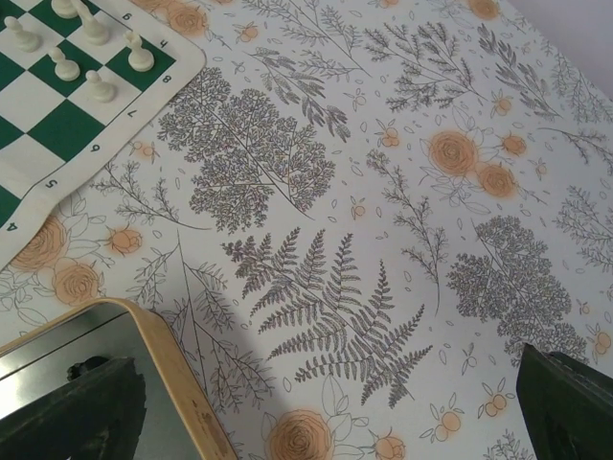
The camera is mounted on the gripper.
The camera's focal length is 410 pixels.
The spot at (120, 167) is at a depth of 29.6 cm.
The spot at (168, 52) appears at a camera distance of 32.6 cm.
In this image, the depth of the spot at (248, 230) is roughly 29.0 cm.
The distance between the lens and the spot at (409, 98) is 33.3 cm.
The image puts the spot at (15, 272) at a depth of 27.0 cm.
